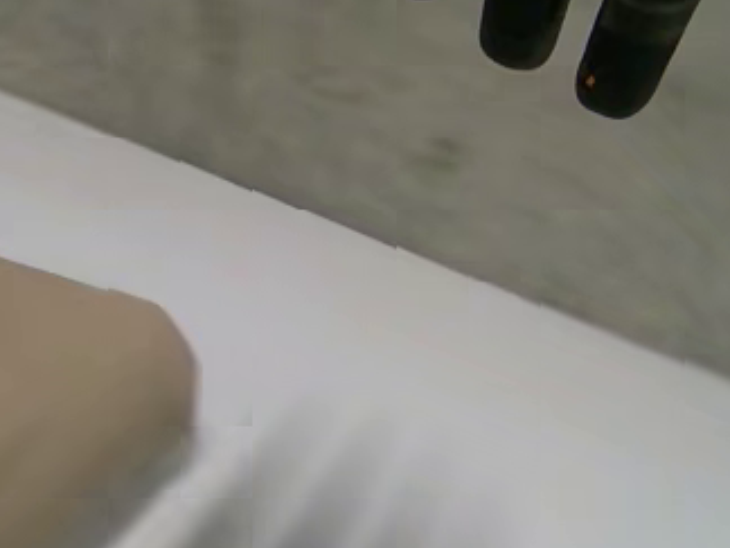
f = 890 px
Question: Quick one: depth of the point at (458, 37)? Answer in a sentence.
Answer: From where the picture was taken, the point at (458, 37) is about 0.590 metres away.

Question: is the point at (149, 217) behind the point at (79, 262) depth-wise
Answer: Yep

Question: Give me the difference in range between the point at (613, 179) and the point at (77, 237), the first being farther. Answer in a sentence.
Answer: The camera's distance to the point at (613, 179) is greater than its distance to the point at (77, 237) by 0.132 metres.

Question: Depth check: which is nearer the camera, the point at (523, 409) or the point at (420, 66)? Answer in a sentence.
Answer: In the comparison between the point at (523, 409) and the point at (420, 66), the closer to the camera is the point at (523, 409).

Question: What is the Euclidean distance between the point at (77, 237) and the point at (149, 217)? Answer in a sentence.
Answer: Measured point to point, the point at (77, 237) and the point at (149, 217) are 0.074 metres apart.

Question: The point at (523, 409) from the point at (79, 262), distance? Answer in a sentence.
Answer: Taking depth into account, the point at (523, 409) and the point at (79, 262) are 0.229 metres apart.

